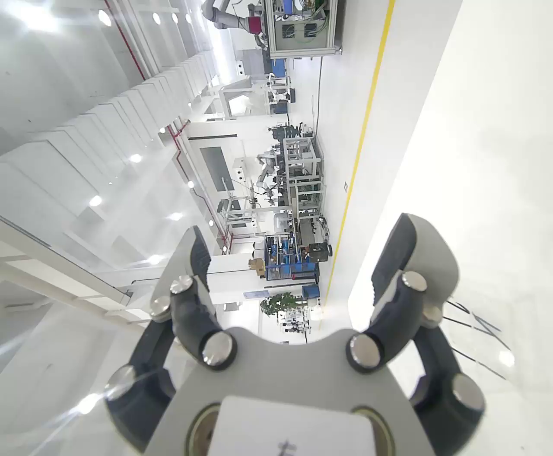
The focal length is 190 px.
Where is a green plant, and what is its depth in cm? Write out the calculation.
Position in the image: (283, 301)
Edges: (261, 309), (296, 297)
Size in pixels = √((296 − 261)² + (309 − 297)²) = 37 px
True size ≈ 108.8 cm
Distance from the camera = focal length × true size ÷ size in pixels = 190 × 108.8 ÷ 37 = 558.7 cm
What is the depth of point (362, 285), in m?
0.65
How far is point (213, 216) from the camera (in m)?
7.76
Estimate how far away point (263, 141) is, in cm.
732.3
